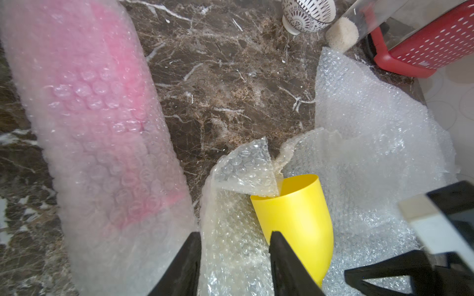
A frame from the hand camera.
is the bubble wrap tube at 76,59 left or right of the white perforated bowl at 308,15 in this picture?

left

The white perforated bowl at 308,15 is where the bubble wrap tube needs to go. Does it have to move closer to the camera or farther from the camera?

farther

